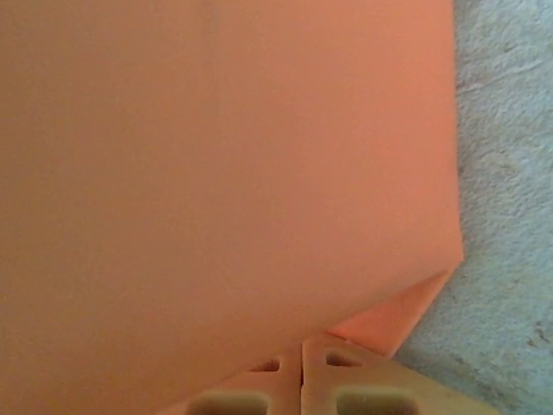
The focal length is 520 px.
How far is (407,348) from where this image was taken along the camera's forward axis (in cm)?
8.3

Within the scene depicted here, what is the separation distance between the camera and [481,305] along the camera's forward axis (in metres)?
0.07

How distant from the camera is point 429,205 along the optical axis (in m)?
0.07

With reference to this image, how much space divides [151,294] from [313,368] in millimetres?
40

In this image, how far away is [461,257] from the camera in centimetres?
7.2

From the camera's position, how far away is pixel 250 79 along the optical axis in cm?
5.1

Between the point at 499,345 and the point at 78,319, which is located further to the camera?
the point at 499,345

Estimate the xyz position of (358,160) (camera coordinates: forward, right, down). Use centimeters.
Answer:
(6.0, 1.0, -0.5)

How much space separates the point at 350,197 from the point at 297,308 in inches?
0.55

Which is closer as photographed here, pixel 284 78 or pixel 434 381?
pixel 284 78

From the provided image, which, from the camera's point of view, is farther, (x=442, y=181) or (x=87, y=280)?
(x=442, y=181)

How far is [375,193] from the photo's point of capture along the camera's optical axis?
62 millimetres

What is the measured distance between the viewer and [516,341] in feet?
0.23

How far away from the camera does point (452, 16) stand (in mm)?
63

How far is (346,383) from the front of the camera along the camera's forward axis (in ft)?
0.24

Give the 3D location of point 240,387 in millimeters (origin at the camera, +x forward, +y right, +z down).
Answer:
(75, -5, 25)

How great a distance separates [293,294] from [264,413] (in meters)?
0.03

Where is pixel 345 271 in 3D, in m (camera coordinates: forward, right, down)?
(0.062, 0.008, 0.008)

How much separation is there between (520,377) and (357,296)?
0.03 metres
